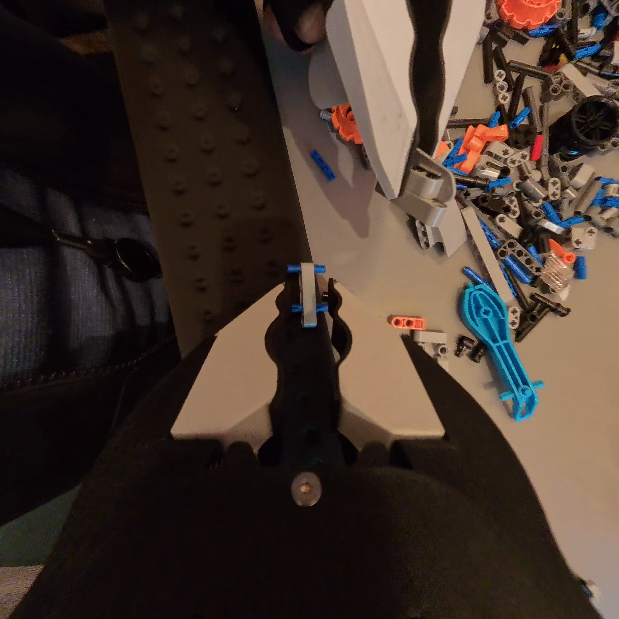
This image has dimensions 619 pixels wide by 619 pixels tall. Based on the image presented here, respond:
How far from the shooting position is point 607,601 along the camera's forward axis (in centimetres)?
18.0

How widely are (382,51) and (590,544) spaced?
31.6 centimetres

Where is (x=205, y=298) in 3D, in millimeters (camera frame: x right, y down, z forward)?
(-67, -7, 167)

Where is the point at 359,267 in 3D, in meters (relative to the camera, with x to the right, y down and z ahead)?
(0.036, -0.030, 0.185)

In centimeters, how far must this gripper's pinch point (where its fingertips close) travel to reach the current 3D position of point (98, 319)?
13.8

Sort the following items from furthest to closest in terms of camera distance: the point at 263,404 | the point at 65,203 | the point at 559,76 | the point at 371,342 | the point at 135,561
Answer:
the point at 559,76 > the point at 65,203 > the point at 371,342 > the point at 263,404 > the point at 135,561

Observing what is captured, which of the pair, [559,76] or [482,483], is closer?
[482,483]

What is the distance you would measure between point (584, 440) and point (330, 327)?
193 mm

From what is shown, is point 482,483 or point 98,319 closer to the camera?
point 482,483

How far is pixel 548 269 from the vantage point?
0.571 ft

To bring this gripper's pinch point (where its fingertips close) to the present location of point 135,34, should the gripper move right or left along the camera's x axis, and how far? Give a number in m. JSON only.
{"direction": "left", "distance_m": 0.113}

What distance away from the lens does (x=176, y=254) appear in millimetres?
168

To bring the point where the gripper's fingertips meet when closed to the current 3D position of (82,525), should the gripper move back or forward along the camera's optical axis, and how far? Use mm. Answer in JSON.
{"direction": "back", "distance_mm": 105}

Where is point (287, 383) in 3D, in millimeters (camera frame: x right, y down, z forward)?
(-14, 48, 167)

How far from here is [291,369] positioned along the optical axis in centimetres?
16.7

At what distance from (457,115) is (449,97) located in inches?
4.48

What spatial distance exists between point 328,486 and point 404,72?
0.409 ft

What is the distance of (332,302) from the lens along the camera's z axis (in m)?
0.13

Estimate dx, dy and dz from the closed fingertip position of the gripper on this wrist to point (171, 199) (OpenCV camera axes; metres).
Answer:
(-0.089, -0.056, 0.015)

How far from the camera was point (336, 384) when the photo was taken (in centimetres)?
7.6

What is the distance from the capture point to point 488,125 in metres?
0.18

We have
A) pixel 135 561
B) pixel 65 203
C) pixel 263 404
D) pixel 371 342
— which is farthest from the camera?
pixel 65 203

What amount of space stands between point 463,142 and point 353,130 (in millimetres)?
78

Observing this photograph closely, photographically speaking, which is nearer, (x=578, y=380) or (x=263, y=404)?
(x=263, y=404)

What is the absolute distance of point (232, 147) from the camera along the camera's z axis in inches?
6.58

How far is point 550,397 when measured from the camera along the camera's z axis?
18.2cm

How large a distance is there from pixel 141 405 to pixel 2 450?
9.8cm
